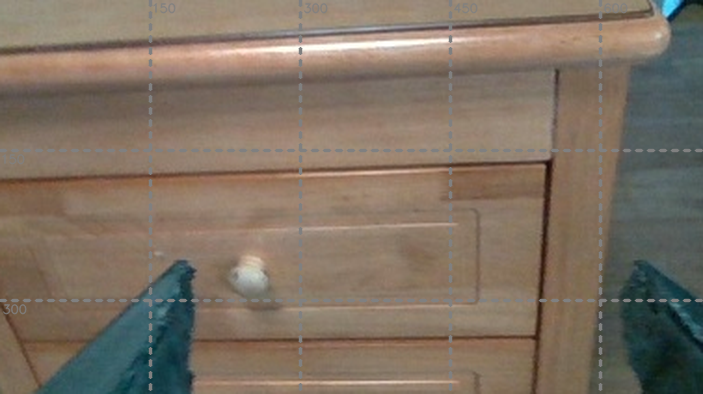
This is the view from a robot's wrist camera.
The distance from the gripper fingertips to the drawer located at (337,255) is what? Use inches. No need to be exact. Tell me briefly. The drawer located at (337,255) lies roughly 15 inches from the fingertips.
